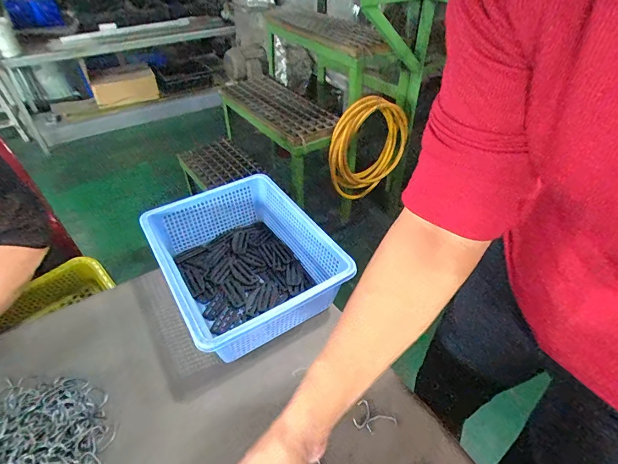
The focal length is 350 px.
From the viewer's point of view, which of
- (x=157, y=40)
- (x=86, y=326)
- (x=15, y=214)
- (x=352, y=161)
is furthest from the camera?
(x=157, y=40)

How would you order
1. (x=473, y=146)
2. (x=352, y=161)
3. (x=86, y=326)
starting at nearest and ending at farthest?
(x=473, y=146) < (x=86, y=326) < (x=352, y=161)

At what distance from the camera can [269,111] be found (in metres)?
1.51

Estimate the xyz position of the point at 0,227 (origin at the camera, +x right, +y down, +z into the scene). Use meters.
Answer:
(-0.534, -0.008, 0.613)

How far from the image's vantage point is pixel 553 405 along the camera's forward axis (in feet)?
1.51

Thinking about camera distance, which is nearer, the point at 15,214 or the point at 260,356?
the point at 260,356

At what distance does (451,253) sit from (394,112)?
1.22 m

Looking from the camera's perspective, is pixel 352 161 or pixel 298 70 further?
pixel 298 70

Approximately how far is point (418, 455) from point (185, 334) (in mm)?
362

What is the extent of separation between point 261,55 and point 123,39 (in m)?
0.82

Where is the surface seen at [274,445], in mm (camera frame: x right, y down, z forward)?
(-29, 177, 294)

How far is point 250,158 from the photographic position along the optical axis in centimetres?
179.0

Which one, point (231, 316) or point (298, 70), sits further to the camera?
point (298, 70)

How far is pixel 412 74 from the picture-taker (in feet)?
4.46

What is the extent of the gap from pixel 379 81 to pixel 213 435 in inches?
55.66

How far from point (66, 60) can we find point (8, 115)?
20.41 inches

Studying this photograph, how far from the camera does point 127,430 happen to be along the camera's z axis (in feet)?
1.45

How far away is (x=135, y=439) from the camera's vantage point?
17.16 inches

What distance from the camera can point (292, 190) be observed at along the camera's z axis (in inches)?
56.37

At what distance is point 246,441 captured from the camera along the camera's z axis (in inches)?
17.11

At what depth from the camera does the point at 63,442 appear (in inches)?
16.38

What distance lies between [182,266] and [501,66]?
57.0 centimetres

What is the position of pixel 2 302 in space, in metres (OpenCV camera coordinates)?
(-0.473, 0.109, 0.548)
